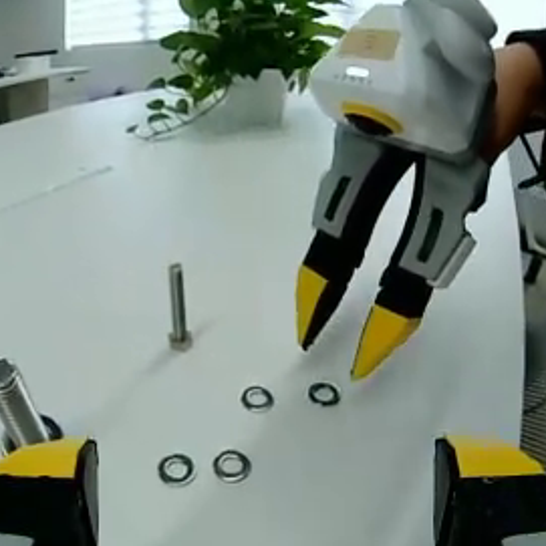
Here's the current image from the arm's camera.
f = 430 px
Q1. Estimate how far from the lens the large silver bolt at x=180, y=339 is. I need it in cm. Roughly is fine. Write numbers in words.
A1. twenty-eight centimetres

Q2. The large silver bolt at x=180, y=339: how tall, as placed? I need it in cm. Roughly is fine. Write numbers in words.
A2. six centimetres

